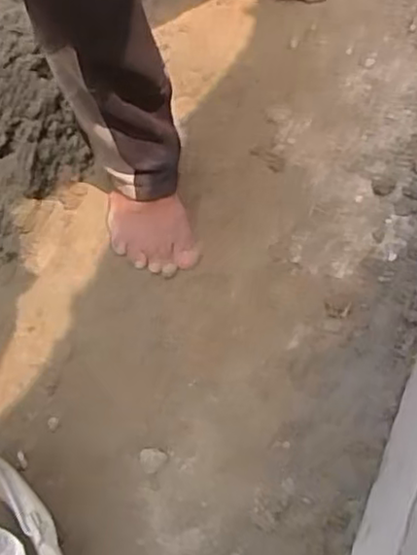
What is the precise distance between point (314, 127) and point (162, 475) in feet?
1.74

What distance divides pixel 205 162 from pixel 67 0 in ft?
1.42

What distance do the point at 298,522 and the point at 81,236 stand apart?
447mm

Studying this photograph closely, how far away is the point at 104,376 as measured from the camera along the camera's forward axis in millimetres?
837

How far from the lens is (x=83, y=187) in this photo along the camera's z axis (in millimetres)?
938

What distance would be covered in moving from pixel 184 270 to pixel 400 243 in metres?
0.29

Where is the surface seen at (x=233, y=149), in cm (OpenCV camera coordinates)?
(3.5, -18.5, 96.7)

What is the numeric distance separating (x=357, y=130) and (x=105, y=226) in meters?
0.39

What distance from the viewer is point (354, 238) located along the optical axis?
35.98 inches

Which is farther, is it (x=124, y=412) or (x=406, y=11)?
(x=406, y=11)

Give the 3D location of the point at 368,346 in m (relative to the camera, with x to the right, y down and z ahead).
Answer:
(0.194, 0.083, 0.847)

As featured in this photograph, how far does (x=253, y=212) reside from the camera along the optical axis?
0.93 m

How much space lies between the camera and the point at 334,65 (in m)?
1.04

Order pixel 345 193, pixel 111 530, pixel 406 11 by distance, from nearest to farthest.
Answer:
pixel 111 530 < pixel 345 193 < pixel 406 11

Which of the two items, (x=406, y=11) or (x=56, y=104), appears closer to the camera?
(x=56, y=104)

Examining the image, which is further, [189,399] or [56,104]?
[56,104]

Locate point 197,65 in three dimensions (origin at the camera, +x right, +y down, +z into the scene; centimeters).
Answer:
(-1.7, -32.9, 103.4)

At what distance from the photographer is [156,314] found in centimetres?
87.1

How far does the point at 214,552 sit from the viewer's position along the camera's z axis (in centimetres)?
75.4

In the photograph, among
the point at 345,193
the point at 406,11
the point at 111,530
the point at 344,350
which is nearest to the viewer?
the point at 111,530

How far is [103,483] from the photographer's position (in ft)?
2.57

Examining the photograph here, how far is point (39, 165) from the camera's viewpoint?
899 mm

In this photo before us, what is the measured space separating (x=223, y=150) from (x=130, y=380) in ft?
1.17
